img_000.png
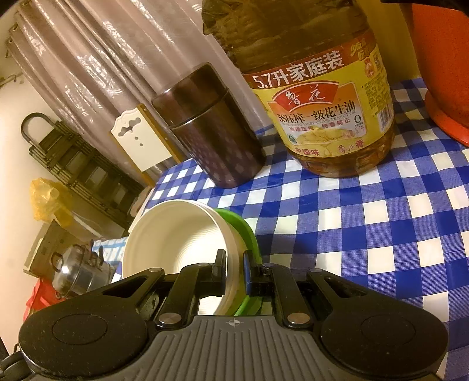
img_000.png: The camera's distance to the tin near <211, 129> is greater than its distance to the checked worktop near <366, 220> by 10.4 centimetres.
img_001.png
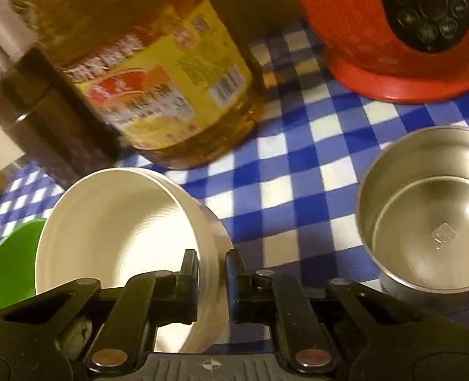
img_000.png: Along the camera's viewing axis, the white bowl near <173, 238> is 20.1 centimetres out.
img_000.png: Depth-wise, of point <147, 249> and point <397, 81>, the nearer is point <147, 249>.
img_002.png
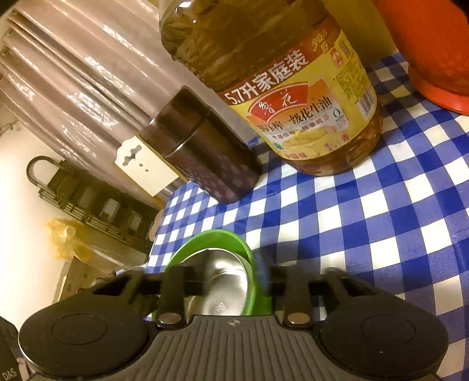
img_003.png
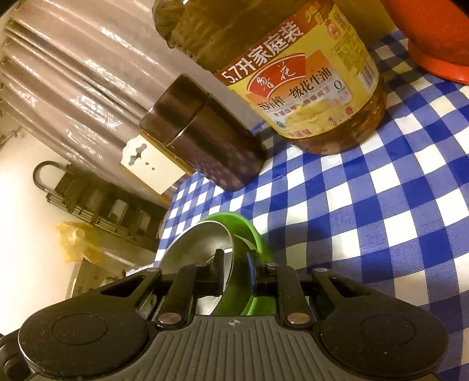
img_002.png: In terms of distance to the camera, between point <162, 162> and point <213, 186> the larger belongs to point <162, 162>.
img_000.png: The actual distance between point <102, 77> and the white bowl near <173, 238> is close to 162.4 centimetres.
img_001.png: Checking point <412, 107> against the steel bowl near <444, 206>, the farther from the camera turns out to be point <412, 107>.
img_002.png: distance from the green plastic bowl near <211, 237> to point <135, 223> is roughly 215.2 centimetres
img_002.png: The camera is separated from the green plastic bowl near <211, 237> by 21.8 centimetres.
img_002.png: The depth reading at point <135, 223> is 211.5 centimetres.
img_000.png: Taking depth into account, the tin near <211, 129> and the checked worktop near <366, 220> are 24.1 centimetres apart.
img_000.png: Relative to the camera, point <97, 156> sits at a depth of 187.0 centimetres.
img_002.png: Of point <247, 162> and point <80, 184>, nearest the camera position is point <247, 162>.
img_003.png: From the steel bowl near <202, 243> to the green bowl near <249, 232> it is 6.6 centimetres.
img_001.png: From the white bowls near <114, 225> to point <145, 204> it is 2.3 centimetres.
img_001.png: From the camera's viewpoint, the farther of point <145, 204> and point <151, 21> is point <151, 21>.
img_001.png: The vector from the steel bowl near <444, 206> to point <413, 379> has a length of 20.5 centimetres.
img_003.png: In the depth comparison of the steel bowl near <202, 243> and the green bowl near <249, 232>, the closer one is the green bowl.
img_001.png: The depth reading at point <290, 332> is 6.8 centimetres.
